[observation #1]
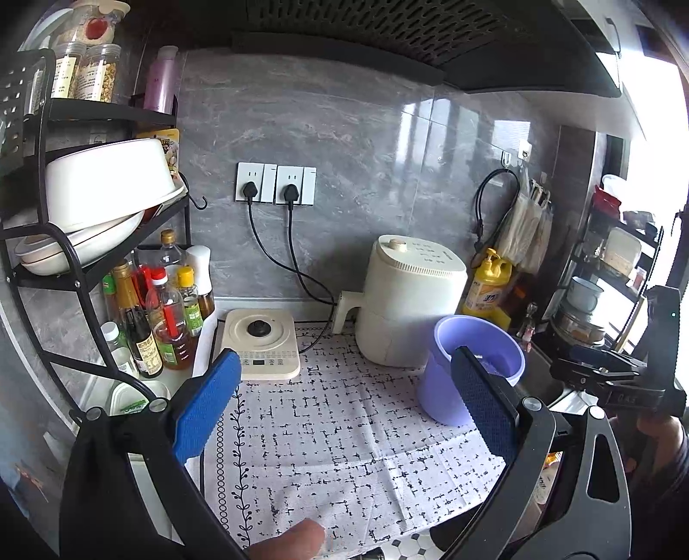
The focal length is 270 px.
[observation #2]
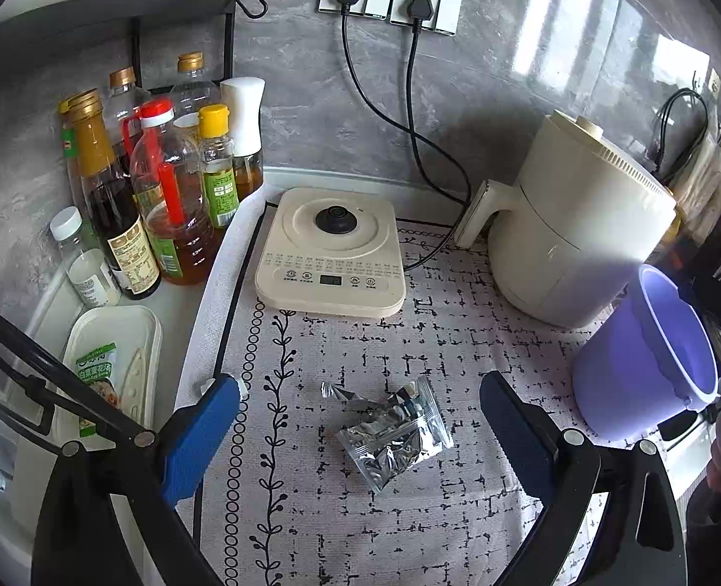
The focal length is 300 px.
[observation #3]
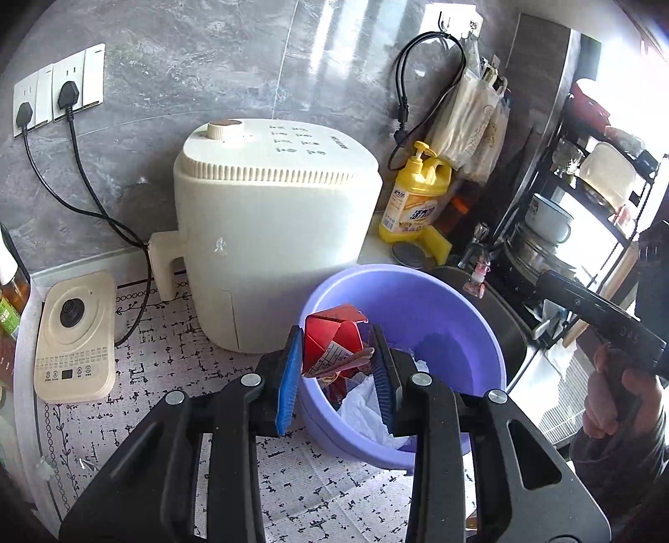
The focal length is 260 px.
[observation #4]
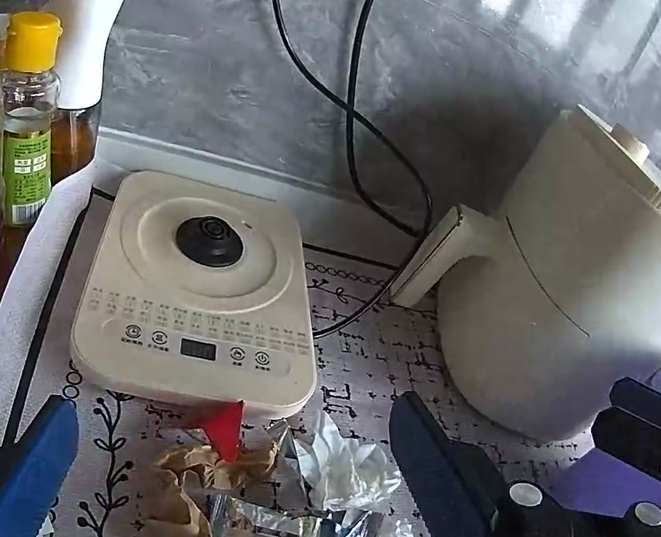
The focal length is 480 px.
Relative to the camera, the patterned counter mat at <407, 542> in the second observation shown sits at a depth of 19.5 cm.
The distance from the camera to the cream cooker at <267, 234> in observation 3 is 19.8 cm.
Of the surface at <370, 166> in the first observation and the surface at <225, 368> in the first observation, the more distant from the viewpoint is the surface at <370, 166> in the first observation.
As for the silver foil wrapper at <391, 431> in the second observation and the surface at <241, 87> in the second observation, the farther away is the surface at <241, 87> in the second observation.
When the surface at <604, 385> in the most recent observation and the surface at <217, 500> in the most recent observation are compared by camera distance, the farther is the surface at <604, 385> in the most recent observation.
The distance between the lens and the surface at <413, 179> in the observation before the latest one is 47.8 cm.
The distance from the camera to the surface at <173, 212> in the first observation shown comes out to 40.3 cm.
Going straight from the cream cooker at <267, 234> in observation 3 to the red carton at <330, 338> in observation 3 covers 11.4 cm.
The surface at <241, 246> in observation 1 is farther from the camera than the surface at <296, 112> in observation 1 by 11.0 cm.
